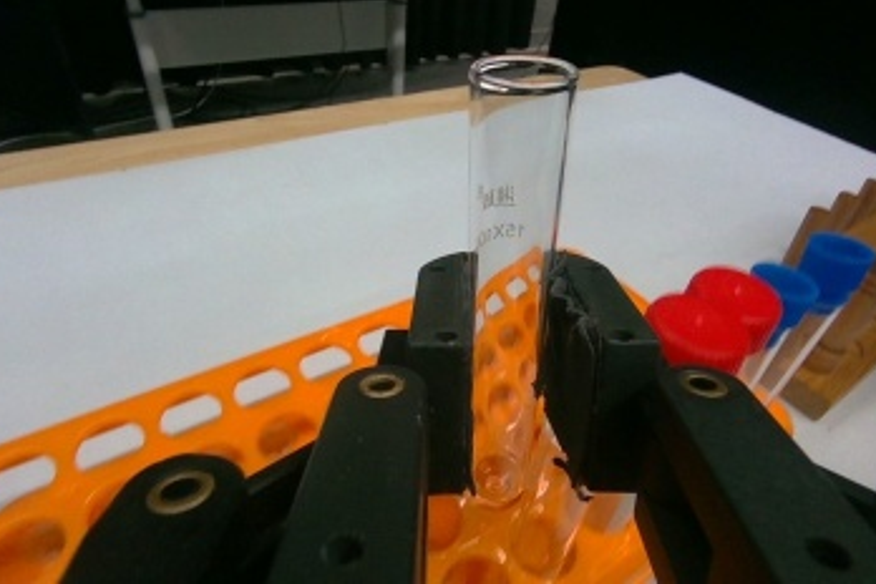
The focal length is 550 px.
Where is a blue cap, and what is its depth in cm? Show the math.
Location: (836, 260)
Opposite edges: (813, 306), (848, 236)
Span in pixels = √((848 − 813)² + (306 − 236)²) = 78 px
Physical span ≈ 2.1 cm
Depth = focal length × physical span ÷ span in pixels = 550 × 2.1 ÷ 78 = 14.8 cm
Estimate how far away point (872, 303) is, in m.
0.23
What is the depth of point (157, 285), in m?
0.28
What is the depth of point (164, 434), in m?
0.16
